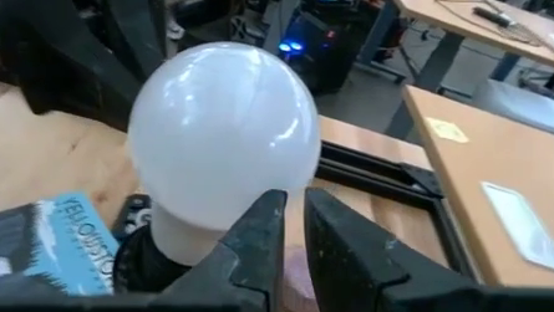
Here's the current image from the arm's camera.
Camera-to-spot at pixel [107, 289] range?
A. 332mm
B. 182mm
Answer: A
Guess how far the spot at pixel [376, 216] is from the lens.
A. 1088mm
B. 551mm
C. 774mm
Answer: B
please estimate depth for the spot at pixel [385, 40]
A. 2896mm
B. 1119mm
C. 1800mm
Answer: A
Camera-to-spot at pixel [381, 239] range?
A. 76mm
B. 37mm
Answer: A
Estimate the camera's range to the spot at pixel [296, 170].
A. 534mm
B. 137mm
C. 270mm
Answer: B
Estimate the real-world distance between the spot at pixel [376, 216] and the spot at pixel [296, 170].
A. 271mm
B. 167mm
C. 439mm
Answer: C
